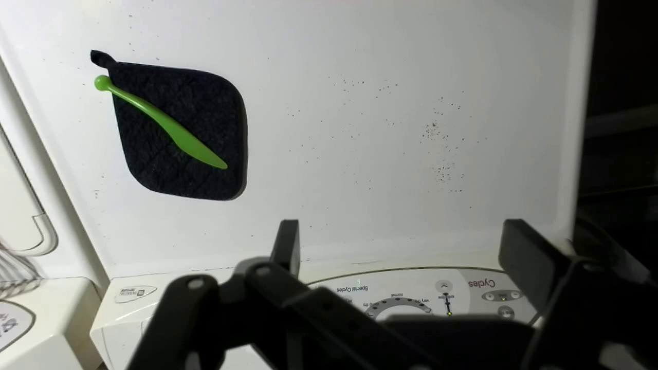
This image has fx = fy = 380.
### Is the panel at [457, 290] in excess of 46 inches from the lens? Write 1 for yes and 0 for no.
0

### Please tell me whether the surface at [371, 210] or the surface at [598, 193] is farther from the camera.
the surface at [598, 193]

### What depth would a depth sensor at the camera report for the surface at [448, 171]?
~18.8 inches

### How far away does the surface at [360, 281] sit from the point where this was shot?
~19.9 inches

